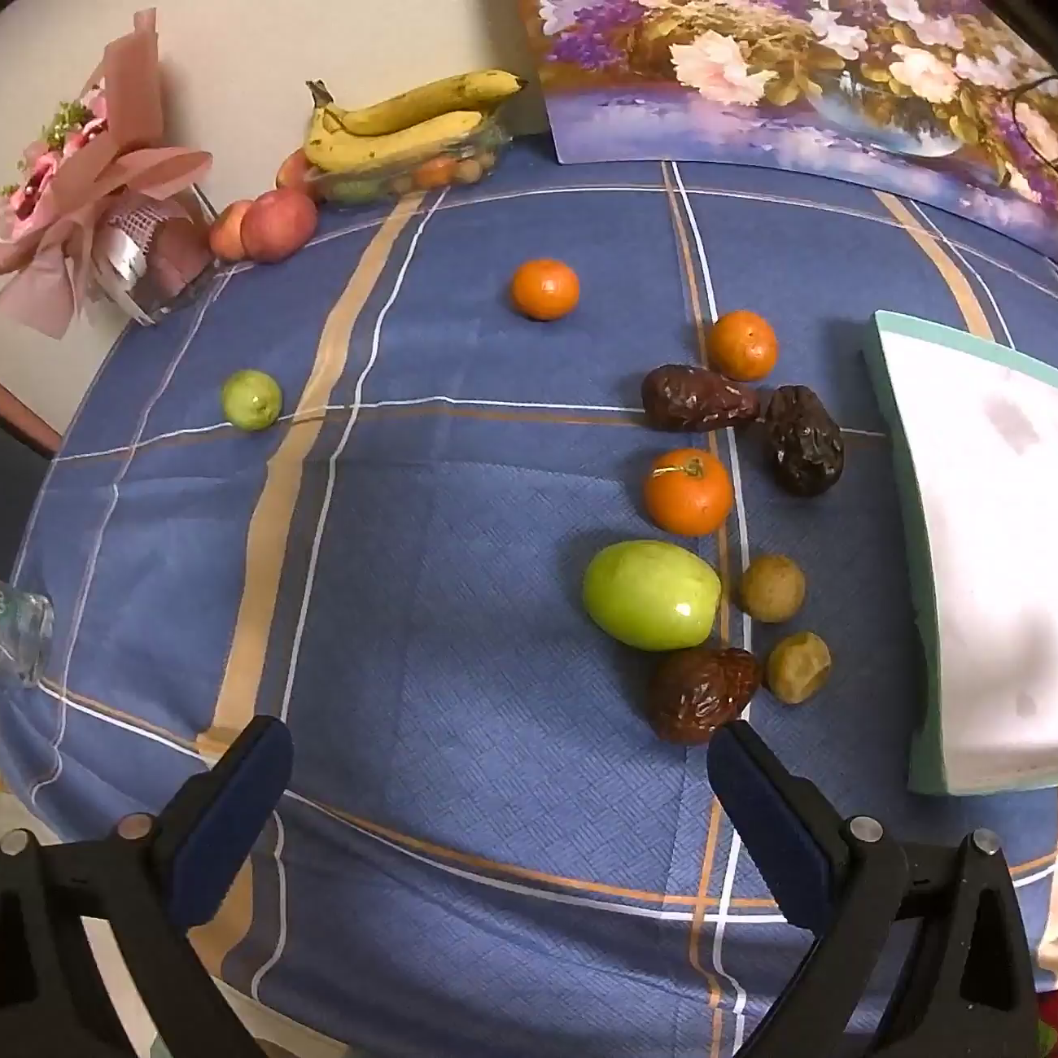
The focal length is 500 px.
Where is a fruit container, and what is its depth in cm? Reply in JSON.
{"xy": [467, 159], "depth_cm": 32.3}
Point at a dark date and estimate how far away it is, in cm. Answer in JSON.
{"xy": [701, 688], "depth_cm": 15.1}
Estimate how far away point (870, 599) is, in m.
0.165
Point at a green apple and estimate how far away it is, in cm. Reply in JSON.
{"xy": [652, 592], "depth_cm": 16.0}
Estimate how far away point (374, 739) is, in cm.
19.8
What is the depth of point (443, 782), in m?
0.185
